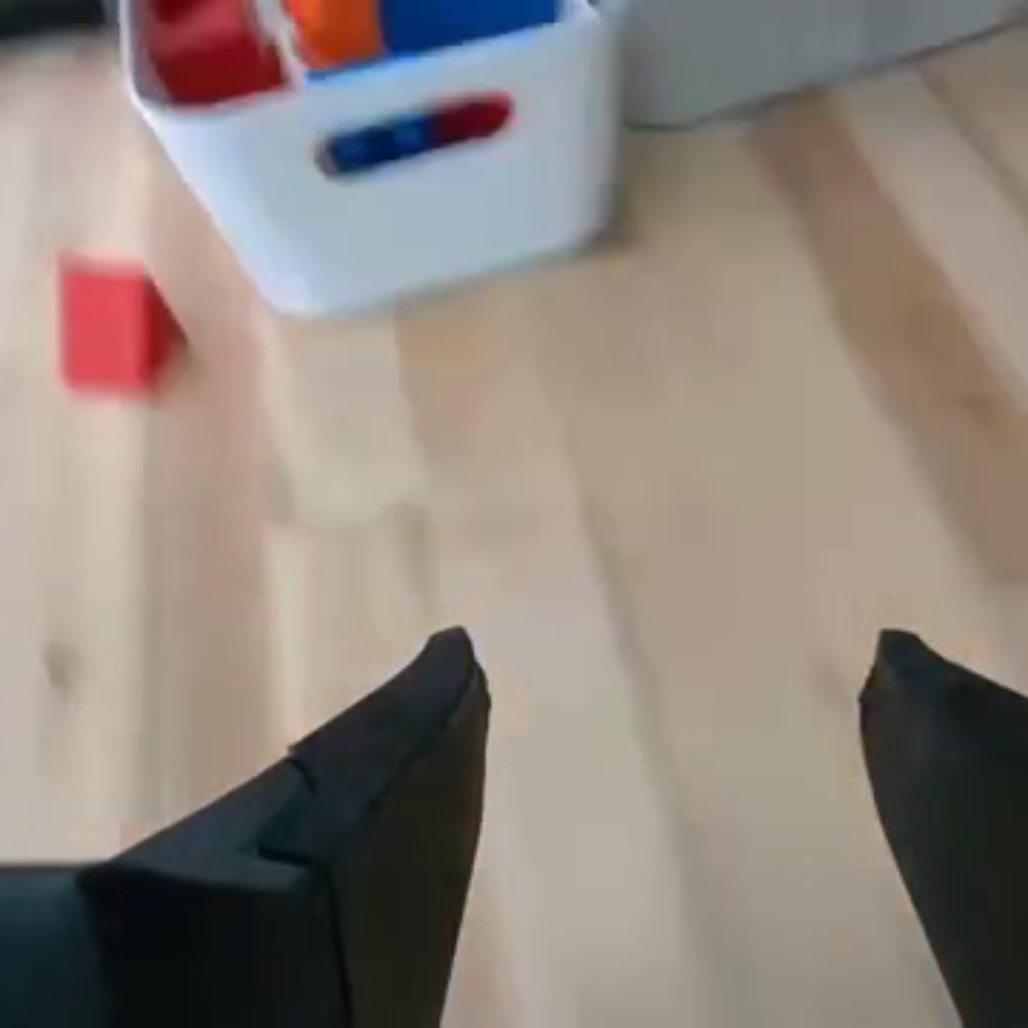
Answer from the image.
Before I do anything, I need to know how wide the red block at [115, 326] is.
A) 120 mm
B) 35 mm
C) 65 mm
B)

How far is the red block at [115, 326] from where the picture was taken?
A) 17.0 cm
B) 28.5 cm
B)

